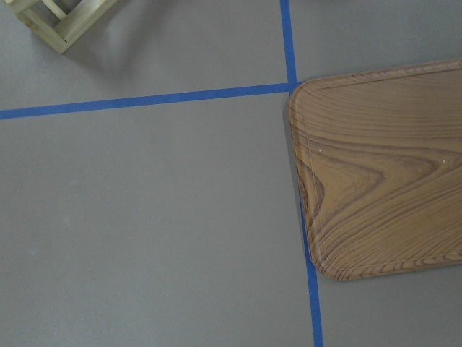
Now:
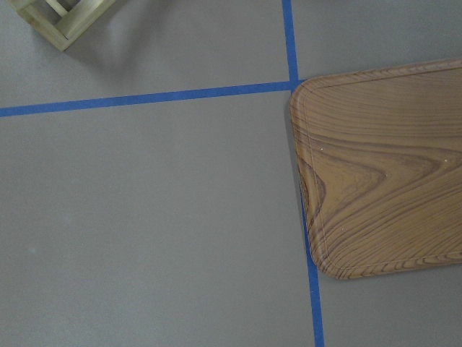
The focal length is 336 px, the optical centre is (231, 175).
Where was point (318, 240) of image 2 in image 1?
[317, 241]
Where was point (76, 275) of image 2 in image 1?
[75, 276]
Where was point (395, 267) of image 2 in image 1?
[394, 268]
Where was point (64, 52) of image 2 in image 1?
[63, 55]
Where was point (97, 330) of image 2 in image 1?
[96, 332]
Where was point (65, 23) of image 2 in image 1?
[64, 26]
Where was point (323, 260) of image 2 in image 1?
[321, 261]
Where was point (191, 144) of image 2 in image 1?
[190, 146]
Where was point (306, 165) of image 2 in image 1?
[305, 166]
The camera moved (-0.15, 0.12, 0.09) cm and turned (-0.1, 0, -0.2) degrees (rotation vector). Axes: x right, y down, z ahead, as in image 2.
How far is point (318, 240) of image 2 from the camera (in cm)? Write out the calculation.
In image 1: (317, 241)
Lens distortion: small
Corrected for the turn = (317, 241) rotated by (0.1, 0, 0.2) degrees = (317, 241)
Parallax in x = 317 - 318 = -1 px, too small to triangulate
Depth ~ 35.2 cm
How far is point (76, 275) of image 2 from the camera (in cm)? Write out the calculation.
In image 1: (75, 276)
Lens distortion: small
Corrected for the turn = (75, 276) rotated by (0.1, 0, 0.2) degrees = (75, 275)
Parallax in x = 75 - 76 = -1 px, too small to triangulate
Depth ~ 36.8 cm
